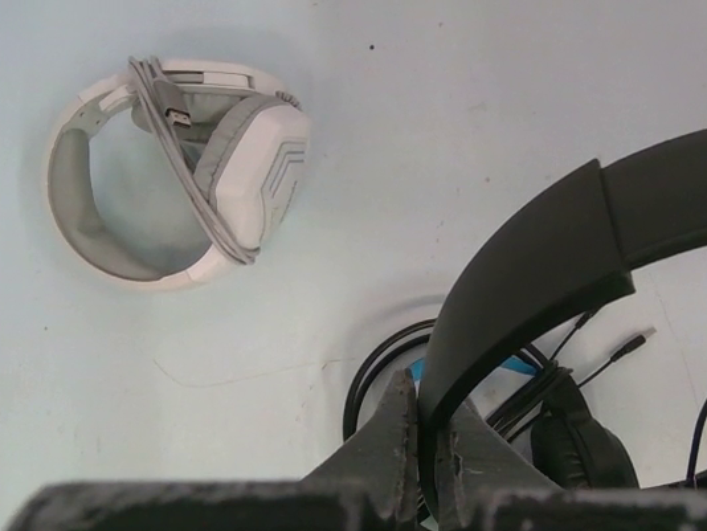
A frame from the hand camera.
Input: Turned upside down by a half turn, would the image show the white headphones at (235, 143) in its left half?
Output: no
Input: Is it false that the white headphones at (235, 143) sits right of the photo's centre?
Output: yes
